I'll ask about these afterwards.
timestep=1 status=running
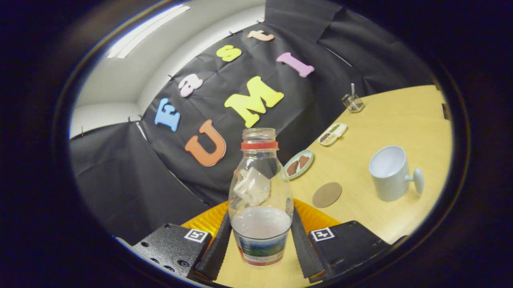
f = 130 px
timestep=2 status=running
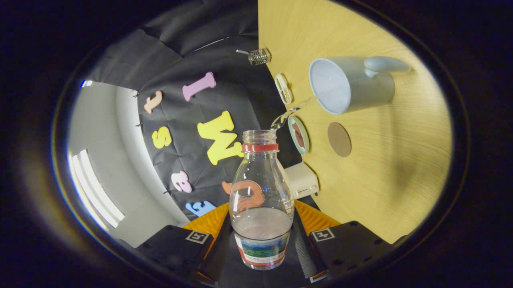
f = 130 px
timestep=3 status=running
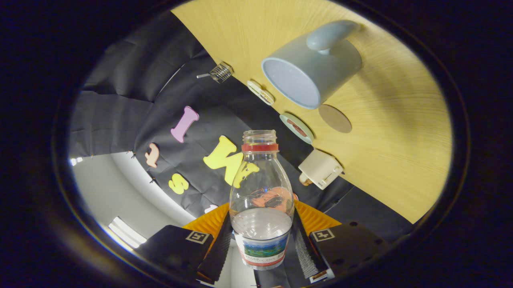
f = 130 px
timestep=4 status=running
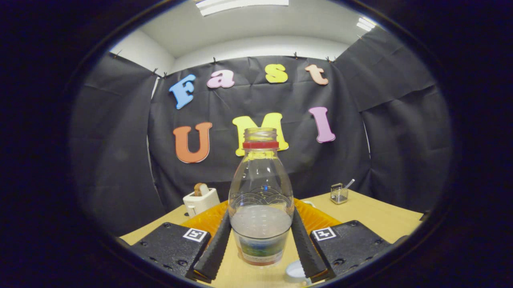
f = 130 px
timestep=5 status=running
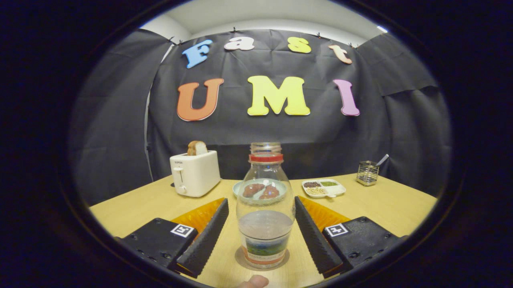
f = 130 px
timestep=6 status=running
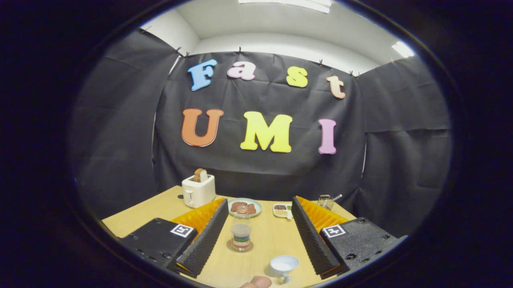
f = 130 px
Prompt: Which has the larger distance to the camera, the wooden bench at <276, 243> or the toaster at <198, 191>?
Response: I'd go with the toaster.

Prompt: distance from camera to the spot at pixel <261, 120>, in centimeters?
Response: 86.2 cm or so.

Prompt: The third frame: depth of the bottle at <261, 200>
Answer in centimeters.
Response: Looks like 9.2 cm.

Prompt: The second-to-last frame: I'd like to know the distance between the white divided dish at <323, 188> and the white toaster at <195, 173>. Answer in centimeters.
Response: About 43.7 cm, straight-line.

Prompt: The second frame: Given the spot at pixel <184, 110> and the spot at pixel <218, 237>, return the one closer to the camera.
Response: It's the spot at pixel <218, 237>.

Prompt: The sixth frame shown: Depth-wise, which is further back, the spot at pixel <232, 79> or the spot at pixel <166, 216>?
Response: The spot at pixel <232, 79> is the more distant one.

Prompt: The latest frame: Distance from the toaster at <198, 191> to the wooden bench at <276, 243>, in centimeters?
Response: 42.3 cm

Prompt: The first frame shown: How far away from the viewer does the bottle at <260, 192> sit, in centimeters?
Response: 9.4 cm.

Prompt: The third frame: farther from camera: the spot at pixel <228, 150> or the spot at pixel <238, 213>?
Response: The spot at pixel <228, 150> is further away.

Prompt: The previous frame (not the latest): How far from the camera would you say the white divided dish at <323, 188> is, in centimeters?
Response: Roughly 40.9 cm.

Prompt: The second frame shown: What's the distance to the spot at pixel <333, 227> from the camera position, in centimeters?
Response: The depth is 6.4 cm.

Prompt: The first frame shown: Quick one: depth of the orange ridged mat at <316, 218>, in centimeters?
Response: 9.0 cm.

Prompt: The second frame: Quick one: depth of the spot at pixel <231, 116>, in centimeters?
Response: I'd say 79.9 cm.

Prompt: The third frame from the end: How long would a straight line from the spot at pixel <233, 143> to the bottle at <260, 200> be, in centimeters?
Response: It comes to 75.1 cm.

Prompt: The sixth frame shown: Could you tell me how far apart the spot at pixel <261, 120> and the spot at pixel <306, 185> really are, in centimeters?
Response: Estimated: 60.7 cm.

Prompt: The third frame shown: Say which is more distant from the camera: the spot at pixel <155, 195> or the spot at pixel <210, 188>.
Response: My answer is the spot at pixel <155, 195>.

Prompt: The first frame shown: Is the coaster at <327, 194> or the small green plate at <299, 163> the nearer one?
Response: The coaster is closer.

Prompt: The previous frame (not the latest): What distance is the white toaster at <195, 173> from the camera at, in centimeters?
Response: 37.0 cm from the camera.

